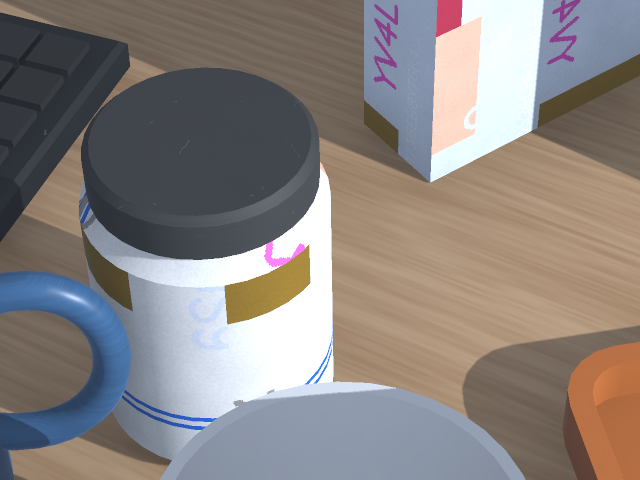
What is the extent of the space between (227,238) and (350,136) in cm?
16.9

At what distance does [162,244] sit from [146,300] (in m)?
0.020

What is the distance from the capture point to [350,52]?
0.616 m

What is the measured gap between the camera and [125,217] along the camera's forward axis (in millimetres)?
423

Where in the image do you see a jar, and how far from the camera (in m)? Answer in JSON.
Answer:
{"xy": [208, 246], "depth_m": 0.423}

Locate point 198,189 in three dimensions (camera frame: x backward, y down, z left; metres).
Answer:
(-0.424, -0.012, 0.030)

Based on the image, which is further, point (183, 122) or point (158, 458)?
point (158, 458)

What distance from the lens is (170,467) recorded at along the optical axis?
1.201 ft

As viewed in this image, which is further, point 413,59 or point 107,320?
point 413,59

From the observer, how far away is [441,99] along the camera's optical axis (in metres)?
0.544

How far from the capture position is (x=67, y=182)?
57.0 centimetres

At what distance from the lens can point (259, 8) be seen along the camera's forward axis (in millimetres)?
634

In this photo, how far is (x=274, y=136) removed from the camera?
43.8cm

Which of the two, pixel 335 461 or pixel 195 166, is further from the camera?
pixel 195 166

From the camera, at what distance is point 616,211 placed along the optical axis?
21.90 inches

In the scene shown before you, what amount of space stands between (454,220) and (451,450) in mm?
184

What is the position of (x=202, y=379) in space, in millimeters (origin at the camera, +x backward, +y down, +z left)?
(-453, 36, 30)

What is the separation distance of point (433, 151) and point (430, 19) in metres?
0.051
